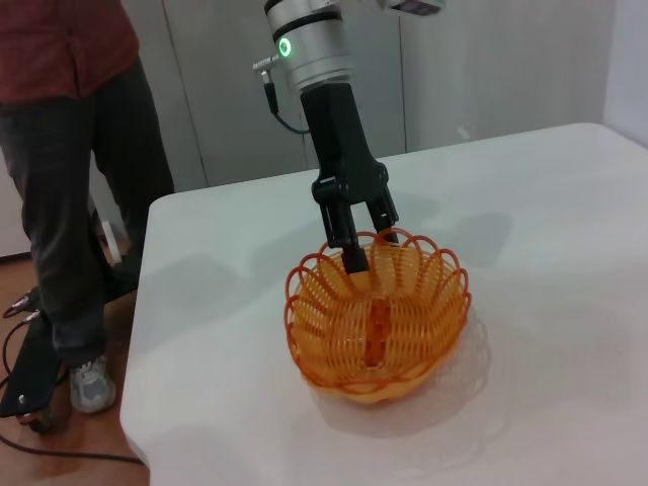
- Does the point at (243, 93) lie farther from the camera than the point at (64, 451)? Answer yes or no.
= Yes.
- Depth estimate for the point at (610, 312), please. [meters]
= 0.50
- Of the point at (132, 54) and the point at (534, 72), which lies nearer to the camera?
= point at (534, 72)
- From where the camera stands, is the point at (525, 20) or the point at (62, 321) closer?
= point at (525, 20)
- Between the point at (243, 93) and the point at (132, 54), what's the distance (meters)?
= 0.67
